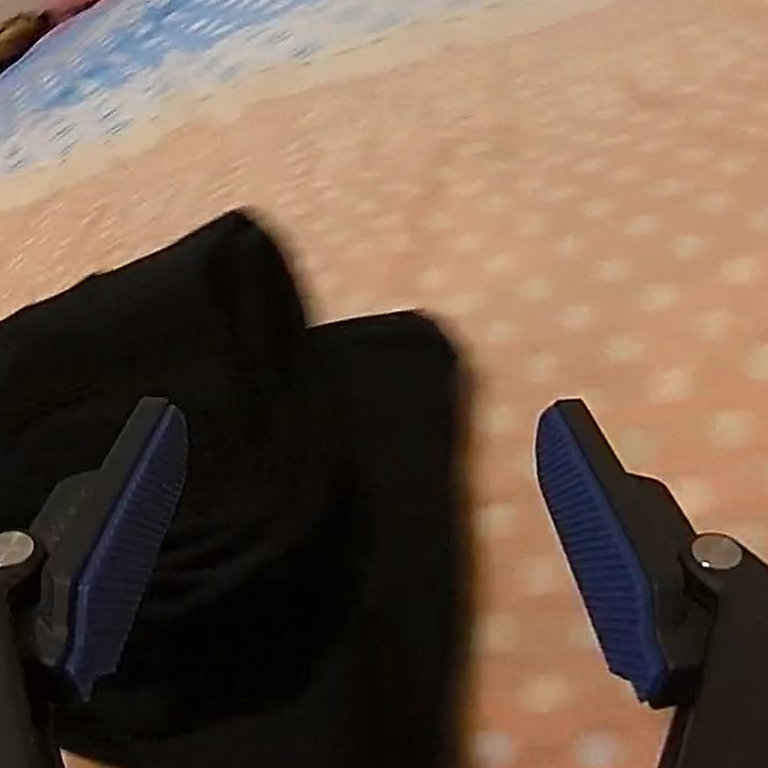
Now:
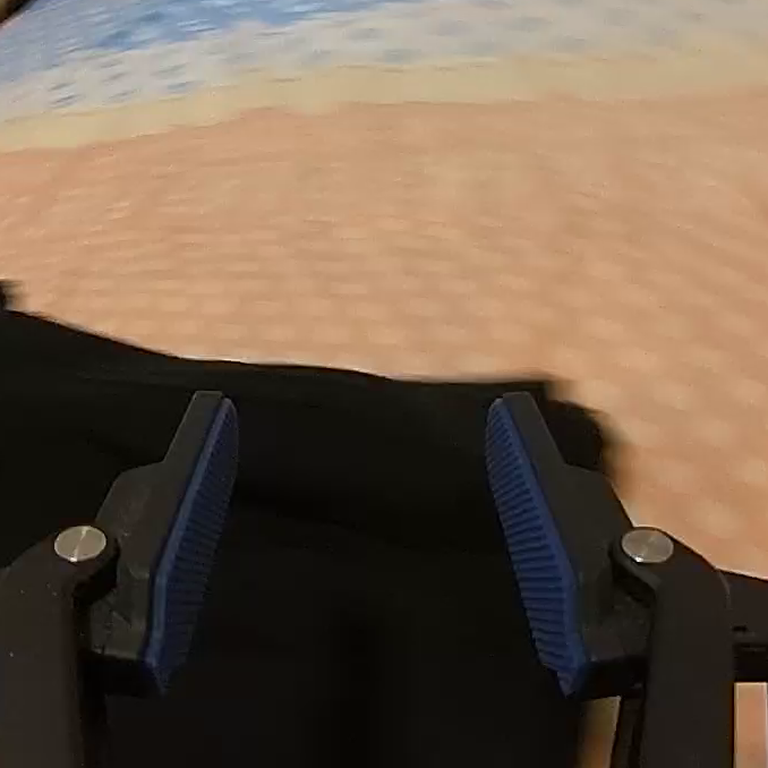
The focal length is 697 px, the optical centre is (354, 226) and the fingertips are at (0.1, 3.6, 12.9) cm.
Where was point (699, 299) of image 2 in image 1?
[562, 193]
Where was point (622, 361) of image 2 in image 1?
[484, 270]
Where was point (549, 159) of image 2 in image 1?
[432, 105]
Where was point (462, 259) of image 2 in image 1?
[342, 213]
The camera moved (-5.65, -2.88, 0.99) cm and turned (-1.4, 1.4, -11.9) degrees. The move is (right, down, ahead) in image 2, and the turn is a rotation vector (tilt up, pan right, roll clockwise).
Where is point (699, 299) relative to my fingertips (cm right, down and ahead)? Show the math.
Match in image 1: (562, 193)
Lens distortion: too large to triangulate
Estimated depth ~ 23.1 cm
Right of the camera ~ 12.6 cm
Down from the camera ~ 2.7 cm
From the fingertips = (right, down, depth) - fingertips = (12.6, 2.7, 23.1) - (0.1, 3.6, 12.9) = (12.5, -0.9, 10.2) cm
Between the fingers? no
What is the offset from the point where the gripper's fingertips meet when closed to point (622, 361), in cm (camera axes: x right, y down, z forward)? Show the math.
Match in image 1: (484, 270)
Lens distortion: too large to triangulate
Estimated depth ~ 22.1 cm
Right of the camera ~ 9.1 cm
Down from the camera ~ 4.6 cm
From the fingertips = (right, down, depth) - fingertips = (9.1, 4.6, 22.1) - (0.1, 3.6, 12.9) = (9.0, 1.0, 9.2) cm
Between the fingers? no
